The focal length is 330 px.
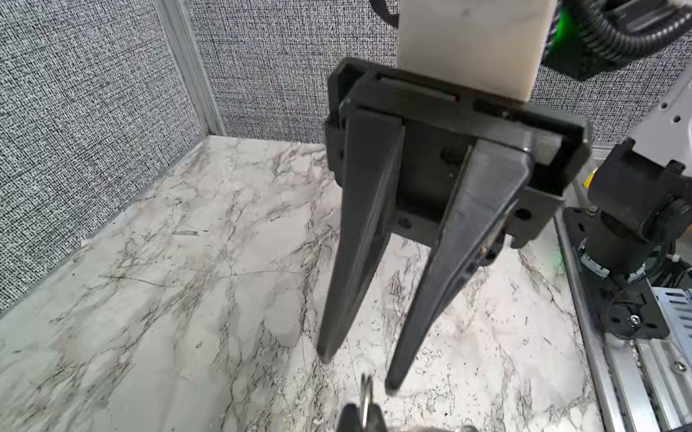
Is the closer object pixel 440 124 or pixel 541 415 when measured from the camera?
pixel 440 124

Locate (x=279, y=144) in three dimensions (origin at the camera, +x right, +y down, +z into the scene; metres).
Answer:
(-0.139, -0.141, 0.729)

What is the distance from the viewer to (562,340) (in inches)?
13.84

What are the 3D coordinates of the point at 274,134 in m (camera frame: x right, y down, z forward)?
(-0.168, -0.181, 0.822)

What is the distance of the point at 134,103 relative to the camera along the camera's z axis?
2.162ft

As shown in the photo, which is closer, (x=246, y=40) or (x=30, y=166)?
(x=30, y=166)

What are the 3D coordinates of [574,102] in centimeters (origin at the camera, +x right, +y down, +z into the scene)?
(41.8, -19.3, 60.4)

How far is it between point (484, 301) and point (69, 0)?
28.71 inches

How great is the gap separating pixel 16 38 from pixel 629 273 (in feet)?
2.772

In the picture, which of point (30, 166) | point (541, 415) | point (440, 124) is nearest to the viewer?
point (440, 124)

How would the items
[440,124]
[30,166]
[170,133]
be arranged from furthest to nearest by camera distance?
1. [170,133]
2. [30,166]
3. [440,124]

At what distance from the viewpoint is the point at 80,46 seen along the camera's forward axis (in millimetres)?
562

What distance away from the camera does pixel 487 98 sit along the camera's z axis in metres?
0.125

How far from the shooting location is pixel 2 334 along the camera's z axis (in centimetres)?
42.7

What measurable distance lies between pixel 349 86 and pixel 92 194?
626mm

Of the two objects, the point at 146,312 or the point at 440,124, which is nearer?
the point at 440,124

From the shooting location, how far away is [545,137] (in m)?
0.122

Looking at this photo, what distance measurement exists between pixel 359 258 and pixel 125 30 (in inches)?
28.78

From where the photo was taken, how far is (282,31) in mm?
675

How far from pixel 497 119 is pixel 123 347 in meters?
0.455

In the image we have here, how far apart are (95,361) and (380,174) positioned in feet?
1.435

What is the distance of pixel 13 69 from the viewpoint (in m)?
0.486

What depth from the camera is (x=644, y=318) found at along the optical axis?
346mm
